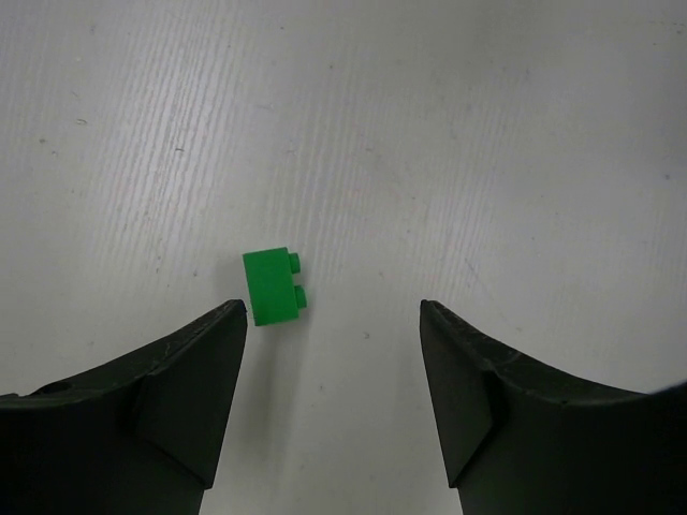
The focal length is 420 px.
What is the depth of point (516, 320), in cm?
23.5
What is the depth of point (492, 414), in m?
0.075
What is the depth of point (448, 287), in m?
0.227
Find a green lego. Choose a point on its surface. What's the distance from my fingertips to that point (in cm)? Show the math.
Where the fingertips would meet: at (330, 309), depth ≈ 14.9 cm
Green lego: at (277, 300), depth ≈ 17.8 cm
Forward = object depth - fingertip depth = 17.8 - 14.9 = 2.9 cm
Right of the fingertips ≈ -2.3 cm
Down from the fingertips ≈ 0.0 cm
Total distance = √(forward² + right² + down²) = √(2.9² + (-2.3)² + 0.0²) = 3.7 cm
